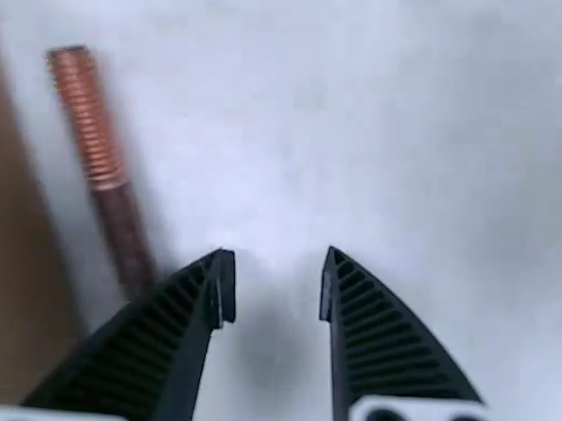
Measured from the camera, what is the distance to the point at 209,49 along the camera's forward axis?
113mm

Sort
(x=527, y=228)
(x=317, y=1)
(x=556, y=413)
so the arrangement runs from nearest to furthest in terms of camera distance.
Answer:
(x=317, y=1) < (x=527, y=228) < (x=556, y=413)

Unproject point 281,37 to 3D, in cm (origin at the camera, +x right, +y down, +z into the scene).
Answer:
(0.0, -4.0, 11.3)

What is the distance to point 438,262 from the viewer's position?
14.2cm

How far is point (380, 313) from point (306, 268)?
0.125 feet

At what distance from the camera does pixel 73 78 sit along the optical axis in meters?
0.11

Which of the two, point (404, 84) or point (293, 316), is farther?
point (293, 316)

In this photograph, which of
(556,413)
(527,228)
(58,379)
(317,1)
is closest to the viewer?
(58,379)

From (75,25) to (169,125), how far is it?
0.03 m

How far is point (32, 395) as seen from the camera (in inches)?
3.23

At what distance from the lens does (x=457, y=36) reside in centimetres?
11.3

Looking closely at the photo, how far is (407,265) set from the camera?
0.14 m

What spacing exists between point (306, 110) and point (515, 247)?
6.9 centimetres

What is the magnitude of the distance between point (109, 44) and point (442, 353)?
0.10 m

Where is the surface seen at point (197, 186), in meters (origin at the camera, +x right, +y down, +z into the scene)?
(-0.022, -0.006, 0.129)

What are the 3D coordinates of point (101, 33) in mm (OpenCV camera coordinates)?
(-41, -41, 110)

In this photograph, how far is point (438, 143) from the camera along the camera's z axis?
0.412 ft

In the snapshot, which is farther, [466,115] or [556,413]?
[556,413]

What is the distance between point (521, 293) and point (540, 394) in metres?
0.04

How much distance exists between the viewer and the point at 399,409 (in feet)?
0.26

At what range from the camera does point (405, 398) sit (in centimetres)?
8.6

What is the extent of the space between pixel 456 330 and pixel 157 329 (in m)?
0.09
